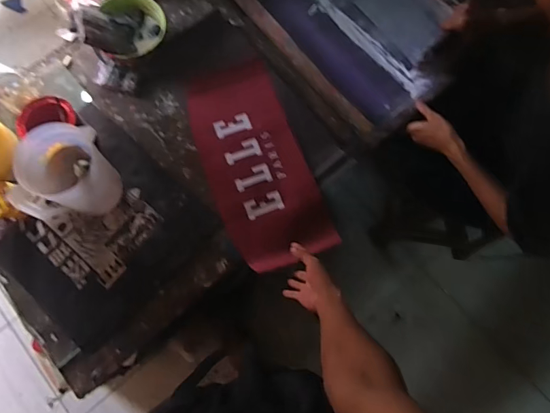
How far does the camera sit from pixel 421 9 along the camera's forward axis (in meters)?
1.040

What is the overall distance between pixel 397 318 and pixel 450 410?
12.32 inches

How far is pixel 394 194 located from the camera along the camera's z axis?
1.440 meters

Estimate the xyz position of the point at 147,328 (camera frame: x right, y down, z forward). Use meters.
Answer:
(-0.251, 0.234, 0.827)

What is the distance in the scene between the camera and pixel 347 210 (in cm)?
146.0

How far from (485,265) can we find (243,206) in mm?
945

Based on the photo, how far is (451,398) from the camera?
1443mm

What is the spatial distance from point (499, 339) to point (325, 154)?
3.156 feet

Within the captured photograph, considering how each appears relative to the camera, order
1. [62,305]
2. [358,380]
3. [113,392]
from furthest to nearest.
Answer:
[113,392]
[62,305]
[358,380]

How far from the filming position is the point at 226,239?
88.2 centimetres

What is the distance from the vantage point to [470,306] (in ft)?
4.774

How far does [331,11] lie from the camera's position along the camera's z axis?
101.2 centimetres

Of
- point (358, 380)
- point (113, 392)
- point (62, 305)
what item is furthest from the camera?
point (113, 392)

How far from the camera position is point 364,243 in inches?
58.92

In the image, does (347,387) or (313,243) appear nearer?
(347,387)

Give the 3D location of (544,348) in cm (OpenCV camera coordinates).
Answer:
(82.8, 43.0, 135.1)

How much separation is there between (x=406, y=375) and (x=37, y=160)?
132.4 centimetres

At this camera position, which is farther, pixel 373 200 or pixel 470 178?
pixel 373 200

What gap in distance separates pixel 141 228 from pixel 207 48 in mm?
438

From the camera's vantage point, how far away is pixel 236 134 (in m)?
0.923

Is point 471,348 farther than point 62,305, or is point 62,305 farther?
point 471,348

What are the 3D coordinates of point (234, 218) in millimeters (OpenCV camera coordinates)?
(-87, 21, 891)

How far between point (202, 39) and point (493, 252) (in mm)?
1132
